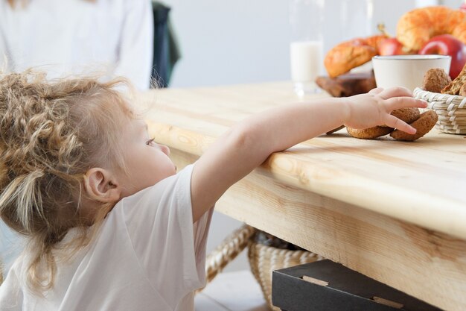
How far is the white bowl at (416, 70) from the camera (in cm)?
149.7
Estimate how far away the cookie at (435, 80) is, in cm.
135.1
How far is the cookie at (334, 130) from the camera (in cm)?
133.9
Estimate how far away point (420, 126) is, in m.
1.265
